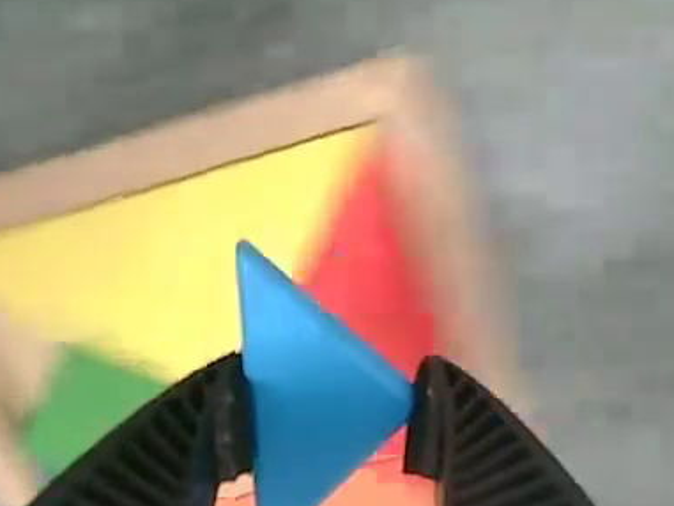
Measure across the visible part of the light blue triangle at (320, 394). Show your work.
Physical span ~ 2.5 cm
Edge pixels: (250, 401), (410, 387)
Apparent span = sqrt((410 - 250)**2 + (401 - 387)**2) = 161 px
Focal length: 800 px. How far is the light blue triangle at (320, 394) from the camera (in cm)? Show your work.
Depth = focal length * physical span / apparent span = 800 * 2.5 / 161 = 12.4 cm
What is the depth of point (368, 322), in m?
0.170
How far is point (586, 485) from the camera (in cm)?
20.2
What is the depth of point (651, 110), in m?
0.167
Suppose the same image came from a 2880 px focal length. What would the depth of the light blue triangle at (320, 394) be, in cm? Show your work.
Depth = focal length * physical span / apparent span = 2880 * 2.5 / 161 = 44.7 cm
